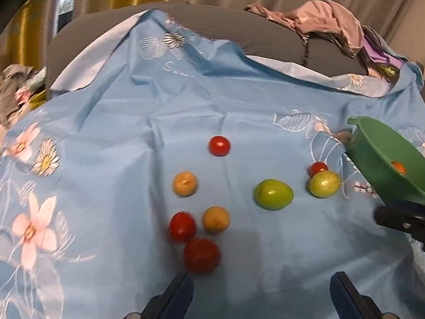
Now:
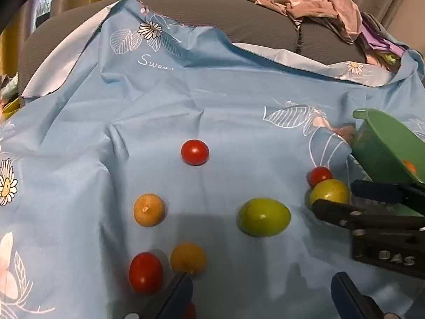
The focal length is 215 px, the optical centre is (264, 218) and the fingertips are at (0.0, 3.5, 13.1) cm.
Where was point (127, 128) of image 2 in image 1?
[164, 123]
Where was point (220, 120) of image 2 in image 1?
[240, 122]
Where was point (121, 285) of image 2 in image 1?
[162, 235]
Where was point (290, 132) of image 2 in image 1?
[295, 135]
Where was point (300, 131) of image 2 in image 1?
[304, 134]
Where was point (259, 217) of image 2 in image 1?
[268, 193]
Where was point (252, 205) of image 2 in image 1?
[264, 184]
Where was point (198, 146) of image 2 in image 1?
[222, 141]
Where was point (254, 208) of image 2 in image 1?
[265, 187]
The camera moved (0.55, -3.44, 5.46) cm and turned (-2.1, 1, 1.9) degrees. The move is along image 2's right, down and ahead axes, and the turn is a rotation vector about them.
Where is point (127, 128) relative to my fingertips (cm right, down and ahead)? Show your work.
In image 1: (164, 123)
Lens distortion: too large to triangulate
Depth ≈ 18.4 cm
Right of the camera ≈ -14.8 cm
Down from the camera ≈ -9.7 cm
Offset = (right, down, depth) - fingertips = (-14.8, -9.7, 18.4) - (0.0, 3.5, 13.1) = (-14.8, -13.2, 5.3) cm
Between the fingers? no
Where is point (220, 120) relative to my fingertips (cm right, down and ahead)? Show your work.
In image 1: (240, 122)
Lens distortion: too large to triangulate
Depth ≈ 23.5 cm
Right of the camera ≈ -5.2 cm
Down from the camera ≈ -11.7 cm
Offset = (right, down, depth) - fingertips = (-5.2, -11.7, 23.5) - (0.0, 3.5, 13.1) = (-5.2, -15.2, 10.4) cm
Between the fingers? no
